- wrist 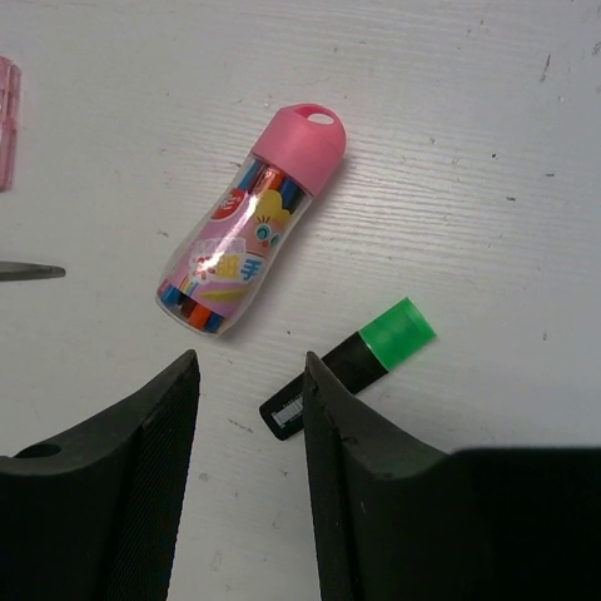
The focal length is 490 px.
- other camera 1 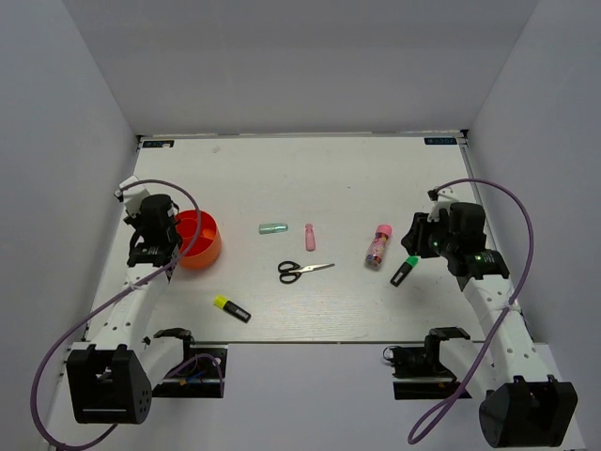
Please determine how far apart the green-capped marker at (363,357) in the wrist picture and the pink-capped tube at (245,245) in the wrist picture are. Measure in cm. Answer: 8.6 centimeters.
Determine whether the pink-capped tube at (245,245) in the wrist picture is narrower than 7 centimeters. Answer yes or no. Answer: Yes.
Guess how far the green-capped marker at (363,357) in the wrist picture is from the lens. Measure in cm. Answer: 26.1 centimeters.
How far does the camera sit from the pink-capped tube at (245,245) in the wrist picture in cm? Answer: 25.0 centimeters.
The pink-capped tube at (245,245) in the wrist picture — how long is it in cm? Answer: 13.6 centimeters.
